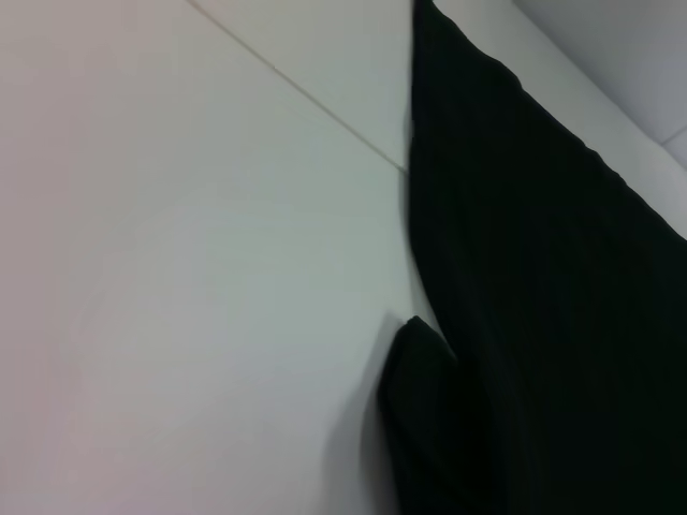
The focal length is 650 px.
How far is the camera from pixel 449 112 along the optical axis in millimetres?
458

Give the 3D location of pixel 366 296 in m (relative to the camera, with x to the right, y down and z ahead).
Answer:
(0.013, 0.015, 0.284)

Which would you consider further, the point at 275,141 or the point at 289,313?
the point at 275,141

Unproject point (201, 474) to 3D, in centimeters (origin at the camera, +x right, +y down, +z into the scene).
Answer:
(-3.8, 6.0, 18.4)

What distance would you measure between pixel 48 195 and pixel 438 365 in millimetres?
165

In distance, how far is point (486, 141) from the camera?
477mm

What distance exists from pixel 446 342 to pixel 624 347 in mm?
193

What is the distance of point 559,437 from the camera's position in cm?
31.6

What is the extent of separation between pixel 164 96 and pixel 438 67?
0.282 metres

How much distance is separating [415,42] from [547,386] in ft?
0.960

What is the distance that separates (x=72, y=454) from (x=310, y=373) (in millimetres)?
91

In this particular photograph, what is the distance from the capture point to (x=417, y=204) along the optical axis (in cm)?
35.6

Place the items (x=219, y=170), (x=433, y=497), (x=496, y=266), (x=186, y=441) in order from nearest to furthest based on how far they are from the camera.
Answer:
(x=186, y=441), (x=433, y=497), (x=219, y=170), (x=496, y=266)

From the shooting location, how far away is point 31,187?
200mm

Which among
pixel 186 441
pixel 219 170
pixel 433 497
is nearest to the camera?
pixel 186 441

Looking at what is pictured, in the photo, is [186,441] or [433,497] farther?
[433,497]

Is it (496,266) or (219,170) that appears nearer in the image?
(219,170)

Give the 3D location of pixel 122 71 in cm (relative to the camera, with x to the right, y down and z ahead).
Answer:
(-8.4, -7.5, 26.0)

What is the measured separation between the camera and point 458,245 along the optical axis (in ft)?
1.154

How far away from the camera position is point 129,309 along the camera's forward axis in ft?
0.652

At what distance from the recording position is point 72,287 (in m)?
0.190

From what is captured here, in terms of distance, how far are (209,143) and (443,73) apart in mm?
276

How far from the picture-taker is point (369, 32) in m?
0.462
